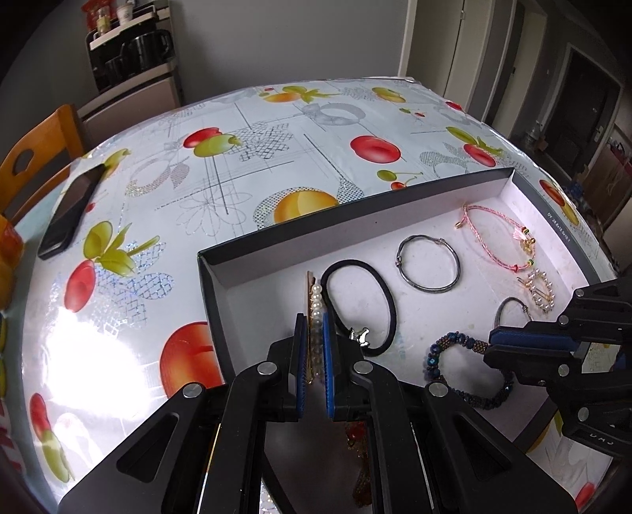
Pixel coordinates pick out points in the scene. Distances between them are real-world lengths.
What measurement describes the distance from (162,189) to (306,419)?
23.9cm

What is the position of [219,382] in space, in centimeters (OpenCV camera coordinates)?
(-5.4, 6.8, 11.7)

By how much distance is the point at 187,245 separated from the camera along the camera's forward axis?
168 mm

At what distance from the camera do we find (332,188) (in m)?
0.202

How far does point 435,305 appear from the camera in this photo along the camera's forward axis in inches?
5.55

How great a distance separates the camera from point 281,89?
0.357 metres

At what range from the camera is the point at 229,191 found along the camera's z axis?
0.200 m

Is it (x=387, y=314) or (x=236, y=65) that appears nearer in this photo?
(x=387, y=314)

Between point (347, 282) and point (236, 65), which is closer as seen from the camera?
point (347, 282)

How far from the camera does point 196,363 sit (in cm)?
12.2

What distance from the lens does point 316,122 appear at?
0.275m

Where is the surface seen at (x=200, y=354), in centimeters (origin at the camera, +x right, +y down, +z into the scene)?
(-6.9, 5.5, 12.5)

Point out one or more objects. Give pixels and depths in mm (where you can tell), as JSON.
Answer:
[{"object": "fruit-print oilcloth", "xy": [245, 158], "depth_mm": 228}, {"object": "pearl hair clip", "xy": [315, 300], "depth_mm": 139}, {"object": "pink cord bracelet", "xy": [497, 237]}, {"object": "black hair tie", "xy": [379, 288]}, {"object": "pearl ring clip", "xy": [541, 290]}, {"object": "wooden chair", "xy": [35, 158]}]

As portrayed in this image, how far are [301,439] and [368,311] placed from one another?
83mm

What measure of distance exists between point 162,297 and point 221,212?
0.272ft

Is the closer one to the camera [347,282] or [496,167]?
[347,282]

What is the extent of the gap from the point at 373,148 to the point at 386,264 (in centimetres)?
15.3

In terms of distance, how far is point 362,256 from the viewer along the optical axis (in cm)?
16.0
